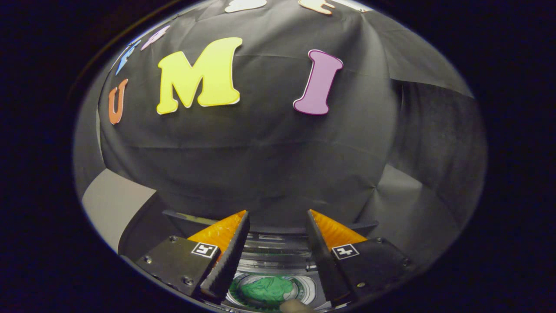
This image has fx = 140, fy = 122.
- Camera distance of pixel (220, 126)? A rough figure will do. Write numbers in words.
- Four hundred fifty-eight millimetres.
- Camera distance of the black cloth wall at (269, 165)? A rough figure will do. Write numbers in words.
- Five hundred eighty-three millimetres.
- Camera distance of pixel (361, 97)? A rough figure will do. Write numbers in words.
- Four hundred thirteen millimetres.
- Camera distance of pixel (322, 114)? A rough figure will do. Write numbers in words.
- Four hundred seventy-nine millimetres.
